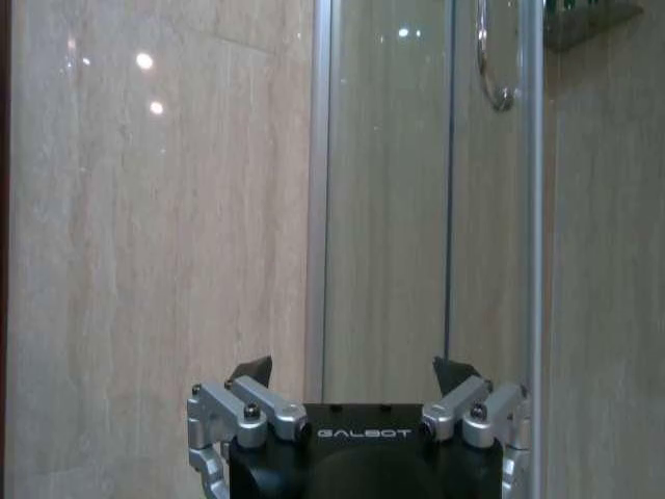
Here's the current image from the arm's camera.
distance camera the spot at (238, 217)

68.5 cm.

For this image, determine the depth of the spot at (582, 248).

Estimated at 102.8 cm.

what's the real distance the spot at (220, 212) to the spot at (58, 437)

About 39.6 cm apart.

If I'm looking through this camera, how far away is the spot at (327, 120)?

Looks like 73.3 cm.

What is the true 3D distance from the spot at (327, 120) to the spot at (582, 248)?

Around 85.0 cm.

